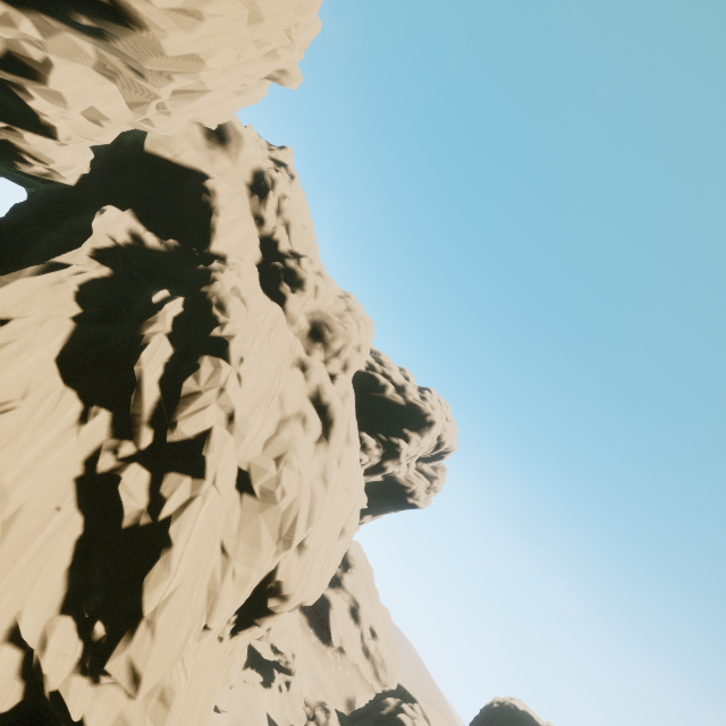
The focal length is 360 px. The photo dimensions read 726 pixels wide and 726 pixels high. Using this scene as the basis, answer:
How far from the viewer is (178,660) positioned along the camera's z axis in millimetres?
13102

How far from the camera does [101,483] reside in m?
14.3

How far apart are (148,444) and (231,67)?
15680 millimetres

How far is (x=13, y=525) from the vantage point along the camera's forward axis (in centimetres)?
1166

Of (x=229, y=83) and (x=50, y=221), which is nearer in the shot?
(x=229, y=83)

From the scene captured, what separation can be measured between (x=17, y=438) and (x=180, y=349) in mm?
7244

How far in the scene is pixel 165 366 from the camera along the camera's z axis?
17062 millimetres

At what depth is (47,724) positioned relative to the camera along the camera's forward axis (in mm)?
10445

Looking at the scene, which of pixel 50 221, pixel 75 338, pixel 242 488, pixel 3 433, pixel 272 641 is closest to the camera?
pixel 3 433

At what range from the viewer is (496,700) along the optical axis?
64.4 metres

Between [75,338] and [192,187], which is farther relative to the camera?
[192,187]

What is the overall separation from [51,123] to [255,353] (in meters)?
13.5

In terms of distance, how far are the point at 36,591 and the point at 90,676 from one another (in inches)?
123

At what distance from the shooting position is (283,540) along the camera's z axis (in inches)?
727

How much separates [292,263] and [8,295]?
20.4 m

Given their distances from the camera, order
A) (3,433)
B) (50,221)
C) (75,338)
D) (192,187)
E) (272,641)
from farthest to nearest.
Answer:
1. (272,641)
2. (192,187)
3. (50,221)
4. (75,338)
5. (3,433)

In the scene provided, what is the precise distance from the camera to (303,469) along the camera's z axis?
69.4ft

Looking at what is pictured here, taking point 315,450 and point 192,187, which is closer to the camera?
point 315,450

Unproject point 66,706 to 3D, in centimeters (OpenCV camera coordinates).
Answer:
(-861, 996, 1054)

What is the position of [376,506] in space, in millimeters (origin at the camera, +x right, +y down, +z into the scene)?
(1962, 21582, 54594)

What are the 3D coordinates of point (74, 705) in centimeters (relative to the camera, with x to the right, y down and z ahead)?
(-836, 990, 1051)

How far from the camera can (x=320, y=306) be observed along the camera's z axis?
3189cm

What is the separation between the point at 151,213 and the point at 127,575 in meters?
21.3
